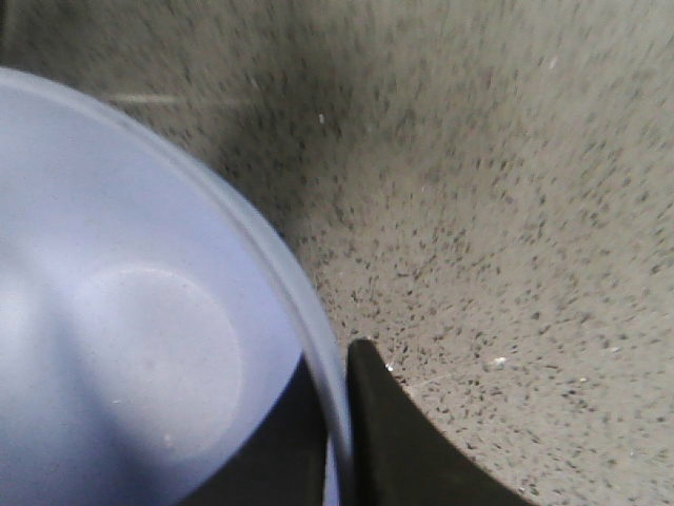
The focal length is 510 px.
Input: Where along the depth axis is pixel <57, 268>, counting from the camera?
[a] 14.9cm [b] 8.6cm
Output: [a]
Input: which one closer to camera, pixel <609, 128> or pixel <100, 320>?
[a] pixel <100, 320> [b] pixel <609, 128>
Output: [a]
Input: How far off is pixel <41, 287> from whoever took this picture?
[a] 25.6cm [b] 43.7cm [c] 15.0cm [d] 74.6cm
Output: [c]
